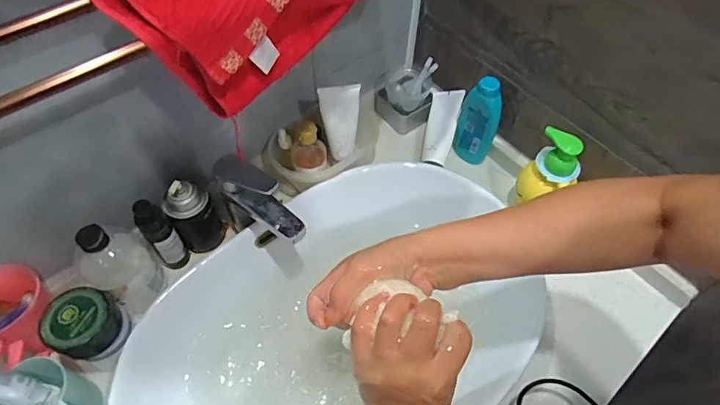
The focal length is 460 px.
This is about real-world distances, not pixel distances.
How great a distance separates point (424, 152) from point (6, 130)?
55.8 cm

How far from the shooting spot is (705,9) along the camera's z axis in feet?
1.44

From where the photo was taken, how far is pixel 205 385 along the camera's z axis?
61.2 cm

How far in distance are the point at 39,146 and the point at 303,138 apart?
12.42 inches

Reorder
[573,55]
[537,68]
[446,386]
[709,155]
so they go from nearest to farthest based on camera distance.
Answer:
1. [446,386]
2. [709,155]
3. [573,55]
4. [537,68]

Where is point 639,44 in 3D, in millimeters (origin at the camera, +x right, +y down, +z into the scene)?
(313, -177, 508)

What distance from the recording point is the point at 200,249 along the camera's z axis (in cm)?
69.6

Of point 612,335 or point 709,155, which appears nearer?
point 709,155

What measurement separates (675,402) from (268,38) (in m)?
0.84

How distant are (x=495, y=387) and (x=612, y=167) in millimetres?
333

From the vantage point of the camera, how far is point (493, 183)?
0.79 metres

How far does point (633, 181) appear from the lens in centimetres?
37.6

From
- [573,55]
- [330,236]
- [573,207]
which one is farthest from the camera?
[330,236]

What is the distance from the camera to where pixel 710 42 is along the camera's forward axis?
1.492 feet

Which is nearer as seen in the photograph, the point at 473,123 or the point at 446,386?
the point at 446,386

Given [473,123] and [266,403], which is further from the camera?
[473,123]

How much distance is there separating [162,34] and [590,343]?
63.4cm

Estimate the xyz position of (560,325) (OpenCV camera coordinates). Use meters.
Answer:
(0.282, 0.173, 0.640)

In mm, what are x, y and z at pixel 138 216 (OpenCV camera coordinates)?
(-282, 18, 588)

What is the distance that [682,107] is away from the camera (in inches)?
20.42

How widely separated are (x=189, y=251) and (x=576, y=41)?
607 mm

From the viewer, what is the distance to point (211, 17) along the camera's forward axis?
0.40 meters

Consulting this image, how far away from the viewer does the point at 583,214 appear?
375mm
